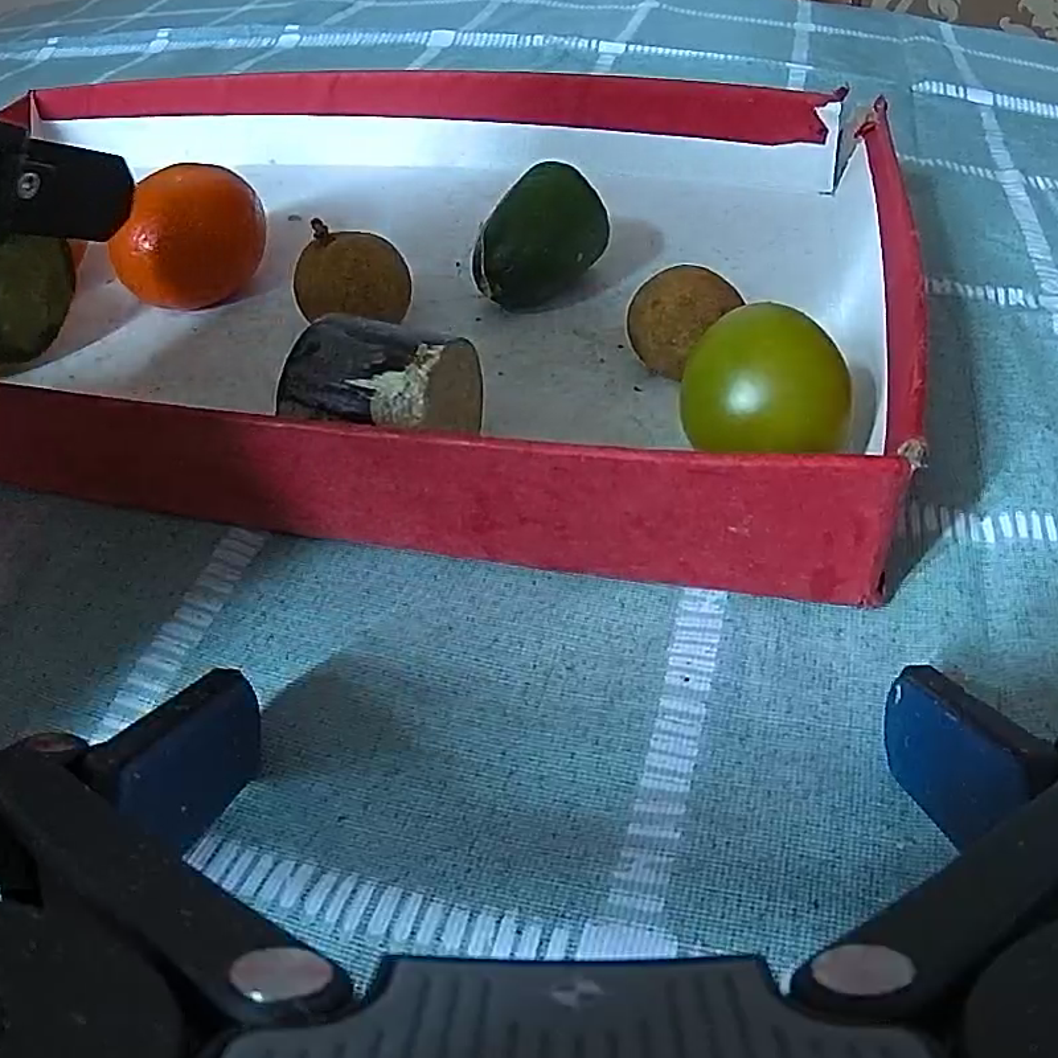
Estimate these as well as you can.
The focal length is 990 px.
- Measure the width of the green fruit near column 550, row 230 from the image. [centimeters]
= 3.9
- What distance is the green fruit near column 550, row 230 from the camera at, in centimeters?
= 24.1
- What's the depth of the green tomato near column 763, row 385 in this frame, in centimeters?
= 17.9
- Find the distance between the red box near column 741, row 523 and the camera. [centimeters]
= 15.9
